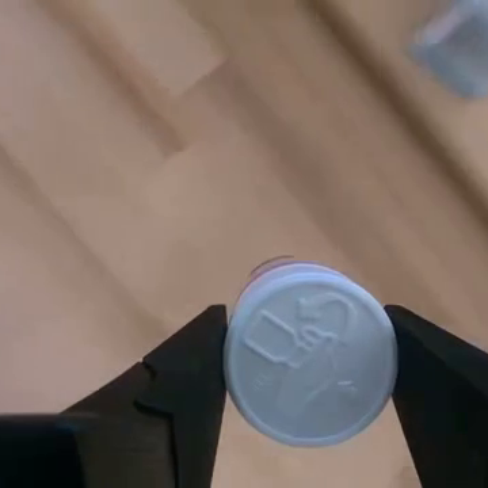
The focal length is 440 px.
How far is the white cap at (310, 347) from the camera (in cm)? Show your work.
Actual size: about 3.9 cm
Endpoints: (310, 265), (310, 445)
Apparent size = 445 - 265 = 180 px
Depth = focal length * actual size / apparent size = 440 * 3.9 / 180 = 9.5 cm
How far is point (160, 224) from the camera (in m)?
0.26
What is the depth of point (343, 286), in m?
0.10
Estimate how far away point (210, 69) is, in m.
0.27
